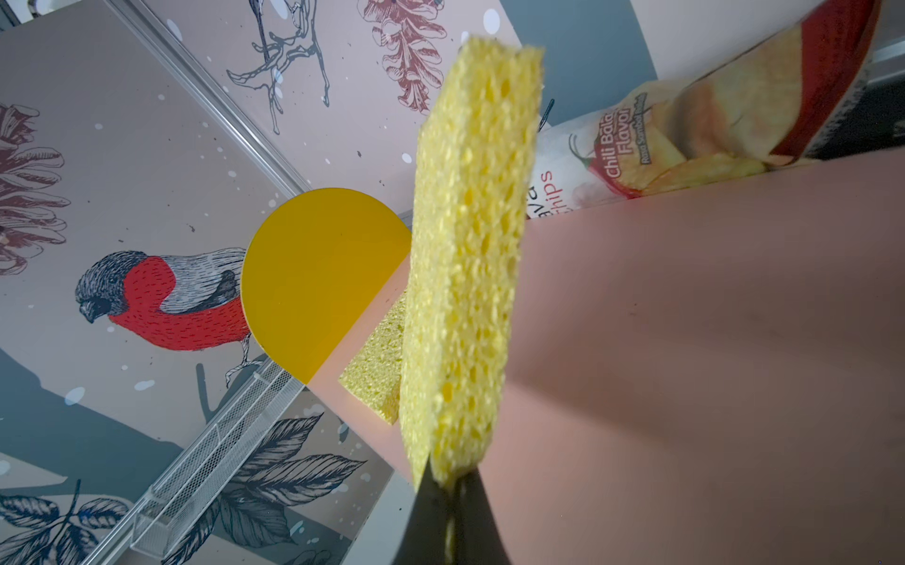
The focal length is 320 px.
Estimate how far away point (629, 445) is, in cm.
11.6
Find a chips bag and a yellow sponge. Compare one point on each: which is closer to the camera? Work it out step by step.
Chips bag: at (743, 122), depth ≈ 14.8 cm
Yellow sponge: at (479, 130), depth ≈ 6.3 cm
Depths: 6.3 < 14.8
Closer to the camera: yellow sponge
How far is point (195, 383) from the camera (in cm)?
57.5
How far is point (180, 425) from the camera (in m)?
0.559
